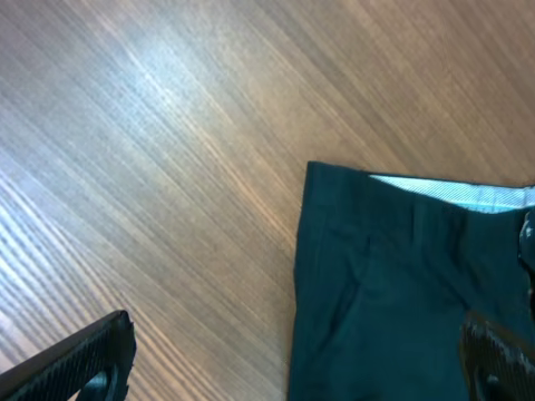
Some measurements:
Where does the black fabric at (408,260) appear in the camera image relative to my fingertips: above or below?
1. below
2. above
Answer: 2.
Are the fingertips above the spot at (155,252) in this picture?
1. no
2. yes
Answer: 1.
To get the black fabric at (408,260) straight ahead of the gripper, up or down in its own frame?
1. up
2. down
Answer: 2.
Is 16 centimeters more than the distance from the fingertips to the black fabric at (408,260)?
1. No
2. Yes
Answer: 1.
